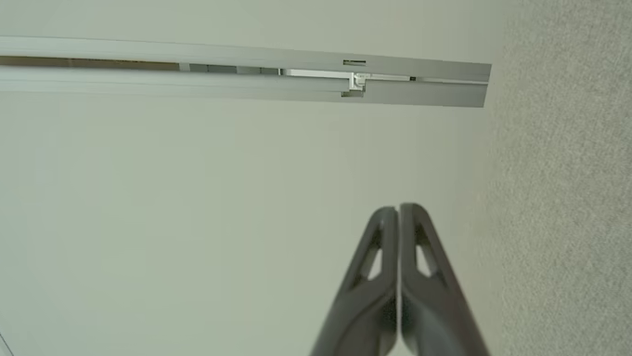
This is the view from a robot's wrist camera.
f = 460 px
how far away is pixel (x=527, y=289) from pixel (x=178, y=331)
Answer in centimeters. around 92.6 centimeters
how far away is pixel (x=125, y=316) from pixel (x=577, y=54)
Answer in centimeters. around 103.2 centimeters
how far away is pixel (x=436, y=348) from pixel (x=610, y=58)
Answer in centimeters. around 20.2 centimeters
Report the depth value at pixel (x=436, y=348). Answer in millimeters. around 68 millimeters
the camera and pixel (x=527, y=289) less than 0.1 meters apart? no
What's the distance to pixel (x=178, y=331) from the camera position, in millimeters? around 1057 millimeters
